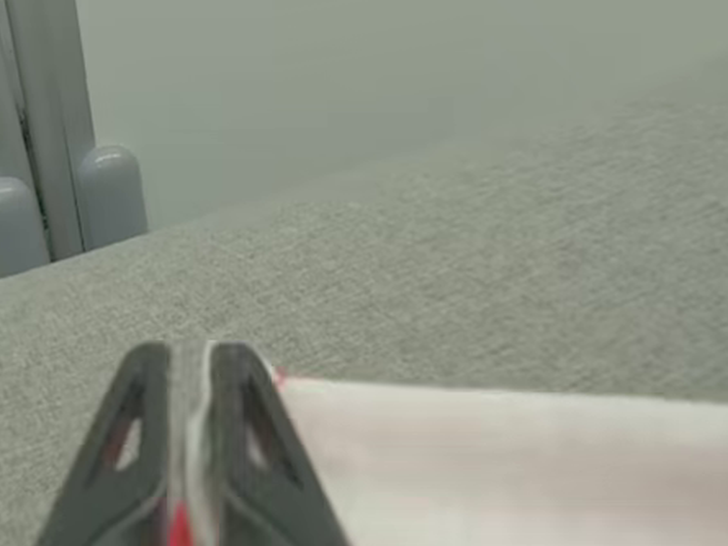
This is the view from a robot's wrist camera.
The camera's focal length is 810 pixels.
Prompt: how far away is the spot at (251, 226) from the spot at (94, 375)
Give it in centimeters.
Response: 6.9 cm

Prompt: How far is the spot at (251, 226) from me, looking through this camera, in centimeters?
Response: 21.0 cm

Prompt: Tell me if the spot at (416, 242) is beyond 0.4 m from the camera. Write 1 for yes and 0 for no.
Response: 0

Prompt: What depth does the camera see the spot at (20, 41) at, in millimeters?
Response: 401 mm

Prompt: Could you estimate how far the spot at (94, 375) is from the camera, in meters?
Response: 0.155 m

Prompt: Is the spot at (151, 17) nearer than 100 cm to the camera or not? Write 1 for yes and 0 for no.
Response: 1

